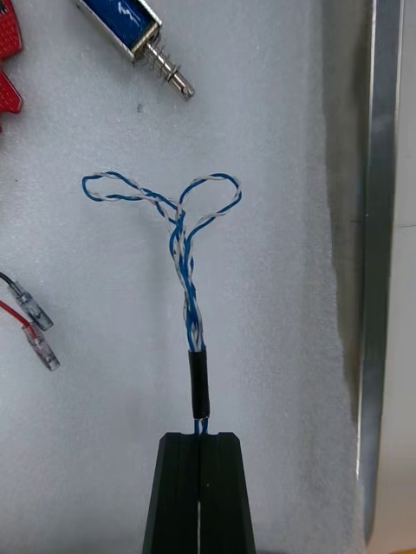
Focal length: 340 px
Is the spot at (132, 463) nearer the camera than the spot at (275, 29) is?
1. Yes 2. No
2
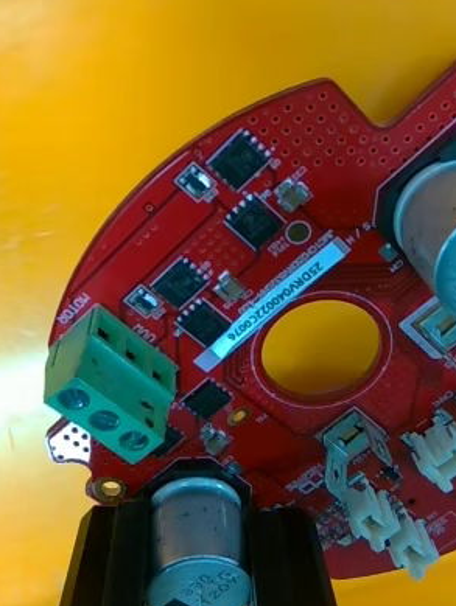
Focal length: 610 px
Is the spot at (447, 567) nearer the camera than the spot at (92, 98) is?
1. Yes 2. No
2
